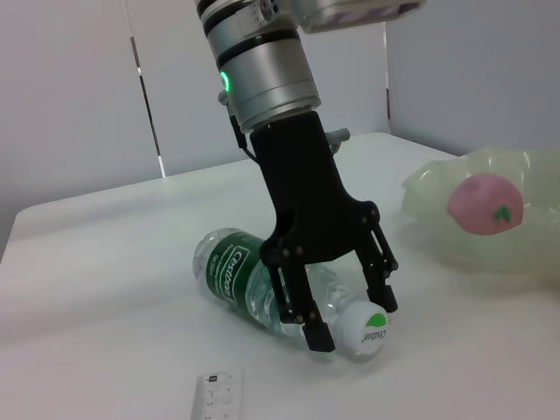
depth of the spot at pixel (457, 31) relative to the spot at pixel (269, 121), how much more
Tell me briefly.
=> The gap is 40.3 cm.
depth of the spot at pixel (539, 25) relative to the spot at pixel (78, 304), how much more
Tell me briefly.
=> The gap is 9.2 cm.
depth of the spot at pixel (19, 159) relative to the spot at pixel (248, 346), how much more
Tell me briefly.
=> The gap is 39.0 cm.
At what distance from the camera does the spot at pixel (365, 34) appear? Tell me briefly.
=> 88.0 cm from the camera.
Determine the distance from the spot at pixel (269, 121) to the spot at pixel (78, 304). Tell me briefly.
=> I'd say 28.5 cm.
